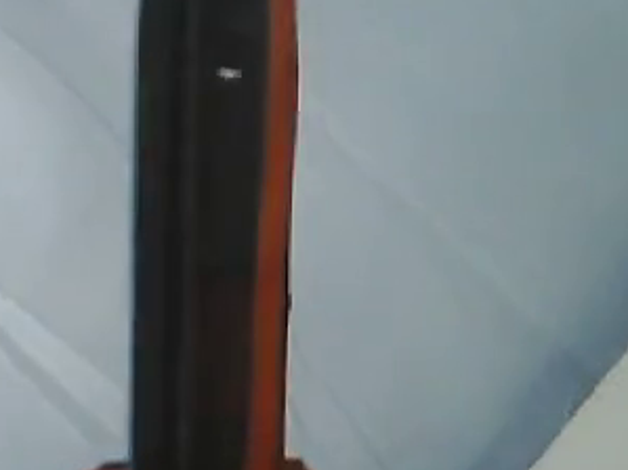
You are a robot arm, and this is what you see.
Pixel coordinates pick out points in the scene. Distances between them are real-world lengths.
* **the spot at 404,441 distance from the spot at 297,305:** 13.9 cm
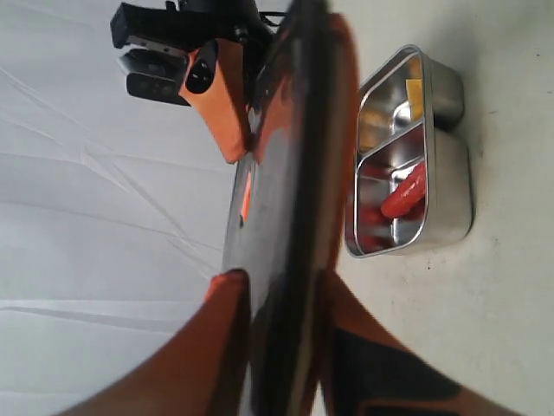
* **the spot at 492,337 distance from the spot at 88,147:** 68.6 cm
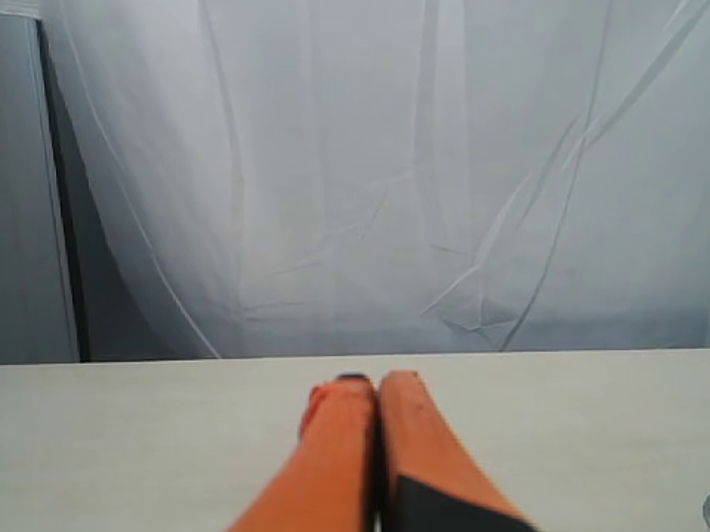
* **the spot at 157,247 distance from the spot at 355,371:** 24.4 cm
